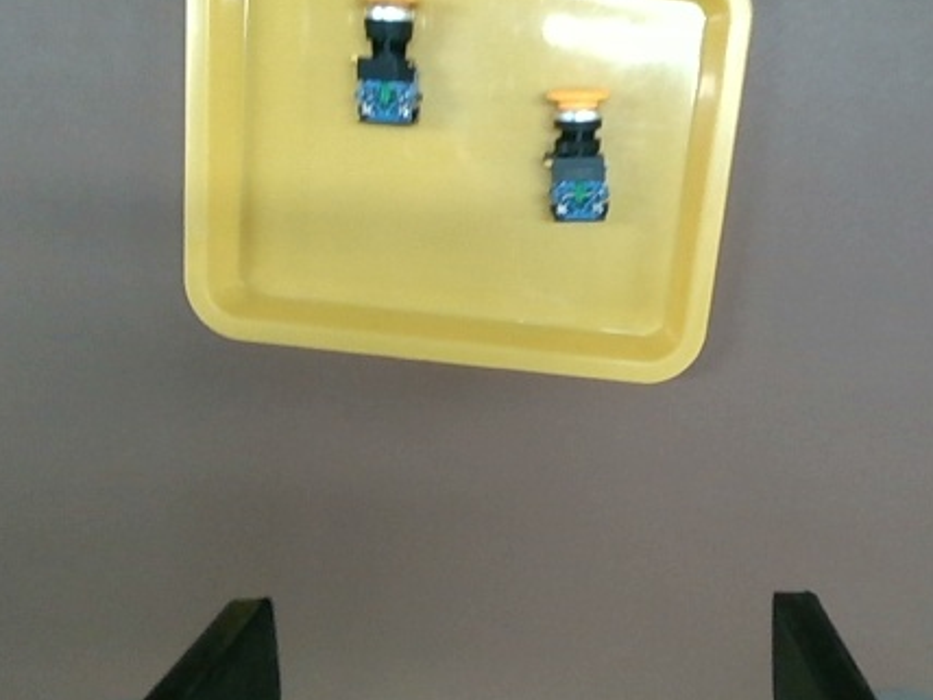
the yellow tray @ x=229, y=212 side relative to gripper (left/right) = left
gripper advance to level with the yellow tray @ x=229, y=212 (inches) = 15.3
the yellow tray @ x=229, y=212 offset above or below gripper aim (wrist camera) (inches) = up: 2.9
